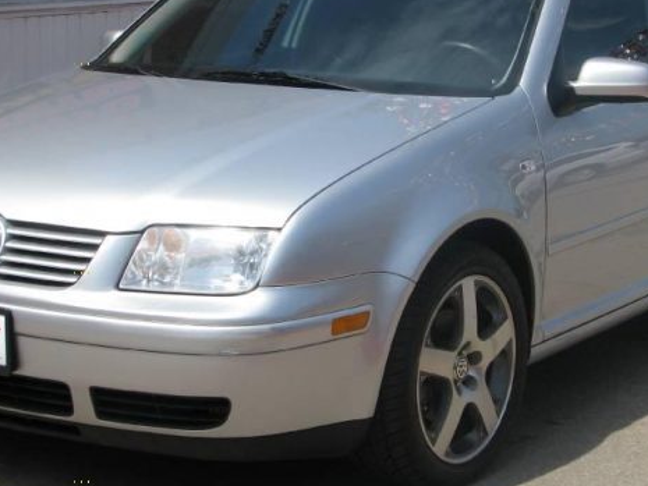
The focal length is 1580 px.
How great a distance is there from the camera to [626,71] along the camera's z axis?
496 cm

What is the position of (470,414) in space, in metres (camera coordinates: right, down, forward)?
(0.43, 0.51, 4.68)

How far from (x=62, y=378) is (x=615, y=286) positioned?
2.07 m

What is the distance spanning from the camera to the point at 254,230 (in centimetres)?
407

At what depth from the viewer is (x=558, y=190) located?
4.93 m

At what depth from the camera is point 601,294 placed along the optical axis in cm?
527

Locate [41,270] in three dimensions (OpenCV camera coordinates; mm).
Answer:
(-746, 73, 4174)

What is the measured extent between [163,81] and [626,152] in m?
1.56

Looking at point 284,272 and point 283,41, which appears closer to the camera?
point 284,272

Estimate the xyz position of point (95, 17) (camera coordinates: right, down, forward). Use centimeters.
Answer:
(-140, -138, 963)

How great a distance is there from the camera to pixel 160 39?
5.66 m

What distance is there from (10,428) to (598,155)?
206cm

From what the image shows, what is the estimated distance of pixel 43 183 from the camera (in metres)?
4.33

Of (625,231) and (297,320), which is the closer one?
(297,320)

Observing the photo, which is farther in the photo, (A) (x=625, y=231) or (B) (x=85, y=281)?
(A) (x=625, y=231)

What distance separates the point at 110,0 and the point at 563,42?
5.12 m

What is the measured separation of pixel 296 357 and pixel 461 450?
0.84m

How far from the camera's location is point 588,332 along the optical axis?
525 centimetres

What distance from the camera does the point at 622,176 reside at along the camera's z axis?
17.2ft

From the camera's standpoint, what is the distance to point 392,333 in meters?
4.24

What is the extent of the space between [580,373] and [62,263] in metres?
2.43
